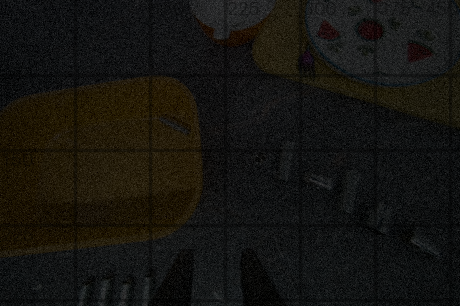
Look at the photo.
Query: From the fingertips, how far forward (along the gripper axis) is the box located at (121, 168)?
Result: 5.8in
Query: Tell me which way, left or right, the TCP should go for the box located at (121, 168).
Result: left
